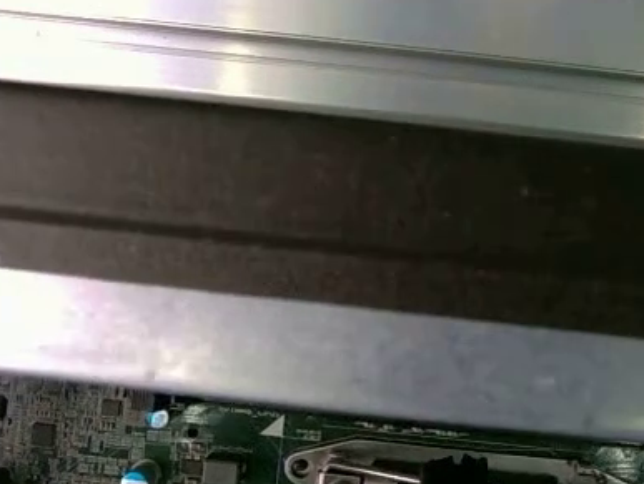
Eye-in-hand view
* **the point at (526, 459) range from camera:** 18.2 cm
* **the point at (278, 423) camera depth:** 19.2 cm
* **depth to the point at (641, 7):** 20.4 cm
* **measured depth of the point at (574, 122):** 20.3 cm
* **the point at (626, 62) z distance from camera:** 20.4 cm
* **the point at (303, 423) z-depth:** 19.1 cm
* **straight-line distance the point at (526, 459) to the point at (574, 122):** 10.5 cm
